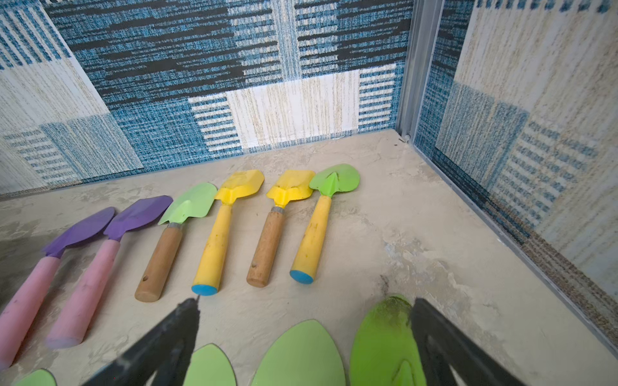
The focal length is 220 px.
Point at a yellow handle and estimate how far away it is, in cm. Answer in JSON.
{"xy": [310, 250], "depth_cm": 22.5}
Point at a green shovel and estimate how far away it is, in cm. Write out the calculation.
Pixel: (191, 205)
Endpoints: (136, 298), (202, 183)
Size in the image = √((202 - 136)² + (298 - 183)²) = 133 px
Physical size ≈ 18.3 cm
Depth = focal length × physical size / size in the image = 220 × 18.3 / 133 = 30.3 cm
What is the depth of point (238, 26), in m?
0.35
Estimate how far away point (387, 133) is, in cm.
42.7
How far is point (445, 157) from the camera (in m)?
0.38
